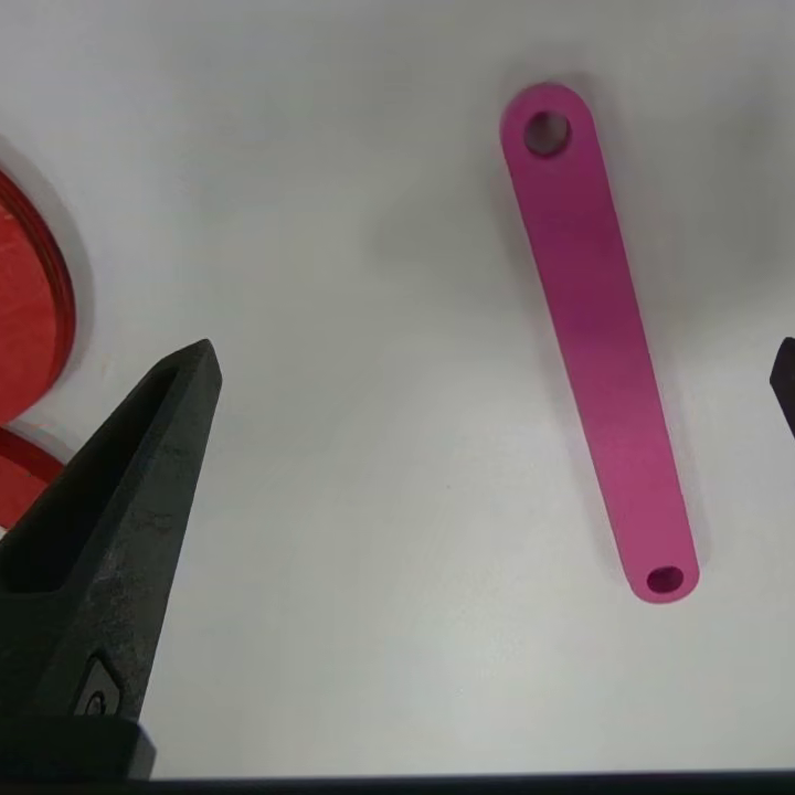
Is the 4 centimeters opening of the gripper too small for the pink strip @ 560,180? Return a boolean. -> False
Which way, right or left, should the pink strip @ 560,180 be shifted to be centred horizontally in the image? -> left
